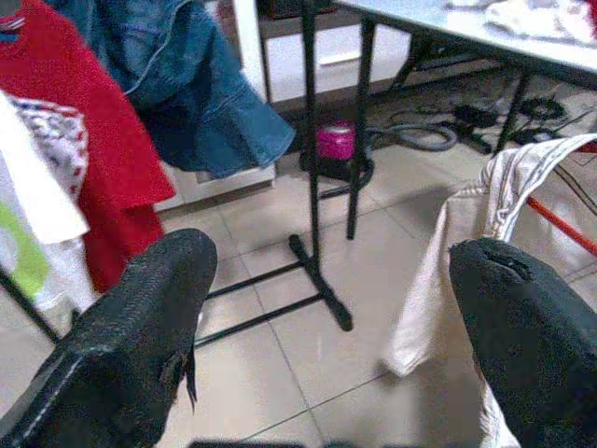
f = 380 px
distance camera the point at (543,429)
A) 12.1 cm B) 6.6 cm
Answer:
B
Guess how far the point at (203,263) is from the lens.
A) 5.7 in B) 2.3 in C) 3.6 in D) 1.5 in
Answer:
C
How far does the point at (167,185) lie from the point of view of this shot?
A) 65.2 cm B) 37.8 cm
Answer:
A
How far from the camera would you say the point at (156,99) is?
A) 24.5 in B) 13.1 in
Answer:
A
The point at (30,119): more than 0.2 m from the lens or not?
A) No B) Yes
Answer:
B
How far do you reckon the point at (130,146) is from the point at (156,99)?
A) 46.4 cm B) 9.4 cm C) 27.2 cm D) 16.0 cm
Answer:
B
